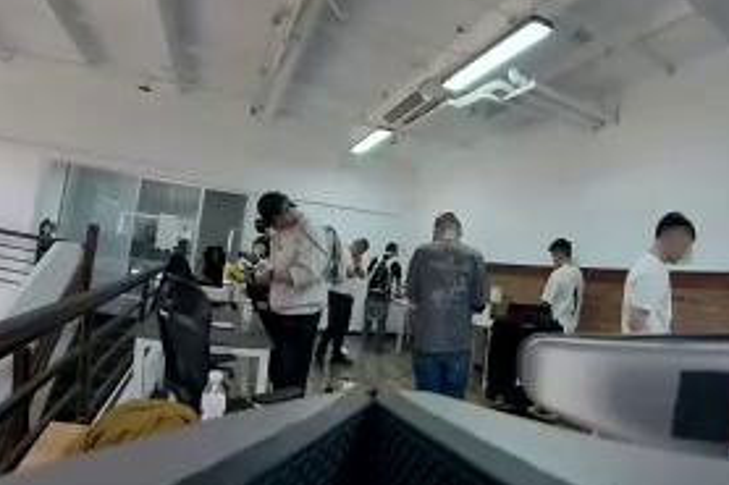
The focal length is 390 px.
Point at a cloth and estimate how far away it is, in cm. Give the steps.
Location: (449, 287)
Edge pixels: (448, 242), (448, 352)
Apparent size = 352 - 242 = 110 px
True size ≈ 68.0 cm
Distance from the camera = focal length × true size / apparent size = 390 × 68.0 / 110 = 241.1 cm
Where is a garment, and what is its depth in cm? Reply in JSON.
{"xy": [565, 292], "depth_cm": 338.9}
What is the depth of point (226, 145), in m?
6.010
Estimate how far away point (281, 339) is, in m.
2.619
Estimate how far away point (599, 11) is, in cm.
277.9
